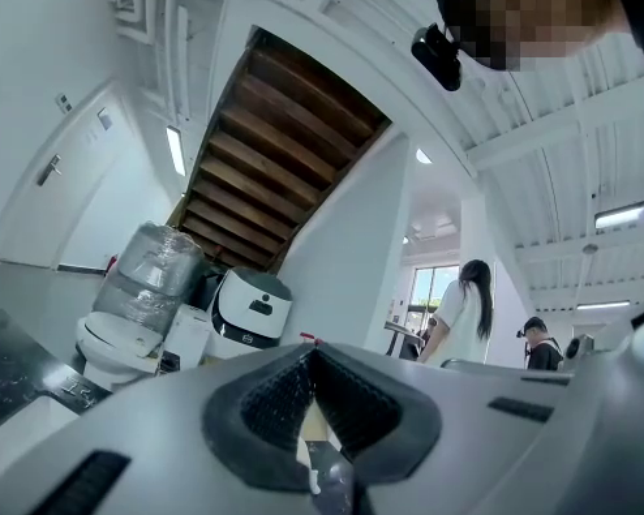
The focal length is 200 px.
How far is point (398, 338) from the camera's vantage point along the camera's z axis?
1.285m

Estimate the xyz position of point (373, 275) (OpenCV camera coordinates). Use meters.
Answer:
(0.267, 0.095, 1.001)

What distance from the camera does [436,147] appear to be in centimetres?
126.1

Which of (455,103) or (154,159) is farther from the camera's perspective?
(154,159)

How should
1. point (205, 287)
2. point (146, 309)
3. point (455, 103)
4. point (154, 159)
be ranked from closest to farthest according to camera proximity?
point (146, 309) < point (455, 103) < point (205, 287) < point (154, 159)

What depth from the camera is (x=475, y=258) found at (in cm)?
132.8

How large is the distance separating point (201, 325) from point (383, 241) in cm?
103.1

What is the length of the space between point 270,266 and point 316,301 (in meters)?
1.185

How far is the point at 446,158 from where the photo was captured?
4.272 feet

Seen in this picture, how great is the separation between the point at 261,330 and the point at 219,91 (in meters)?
1.951

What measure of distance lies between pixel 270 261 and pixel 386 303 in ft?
5.585

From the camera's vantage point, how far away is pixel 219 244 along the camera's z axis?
6.935 ft

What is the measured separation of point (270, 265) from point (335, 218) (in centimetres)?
106.3

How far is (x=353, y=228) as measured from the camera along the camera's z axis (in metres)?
1.400

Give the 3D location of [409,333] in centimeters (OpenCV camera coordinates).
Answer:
(65.1, 56.2, 134.7)

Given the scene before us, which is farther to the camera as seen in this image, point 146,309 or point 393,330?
point 393,330

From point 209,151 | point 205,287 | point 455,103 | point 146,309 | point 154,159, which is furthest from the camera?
point 154,159

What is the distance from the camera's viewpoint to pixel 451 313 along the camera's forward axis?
98.4 centimetres

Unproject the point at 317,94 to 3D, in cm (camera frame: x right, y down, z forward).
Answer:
(-2.5, -120.3, 119.0)

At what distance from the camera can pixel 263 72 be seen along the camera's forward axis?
1083 millimetres

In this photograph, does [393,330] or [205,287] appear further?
[205,287]

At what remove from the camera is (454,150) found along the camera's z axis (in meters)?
1.213

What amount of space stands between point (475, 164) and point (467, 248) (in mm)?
698
